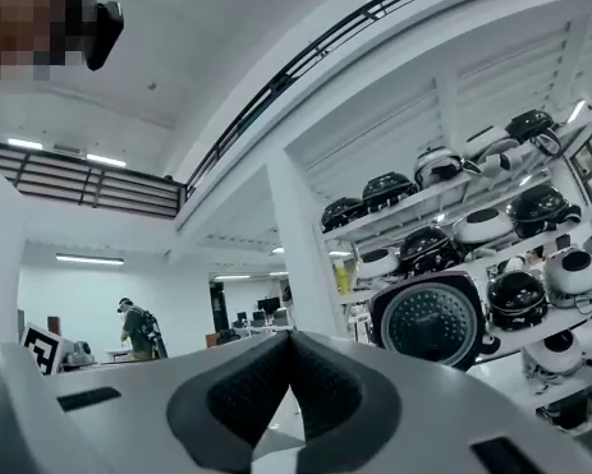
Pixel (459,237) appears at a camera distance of 2.8 feet.
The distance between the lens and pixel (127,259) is 10.2 feet.
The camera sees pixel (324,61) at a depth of 3.8 feet.
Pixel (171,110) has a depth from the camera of 11.6 feet.
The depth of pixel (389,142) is 6.6 feet.
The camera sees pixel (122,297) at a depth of 9.2 feet.
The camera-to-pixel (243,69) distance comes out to 8.8 feet.
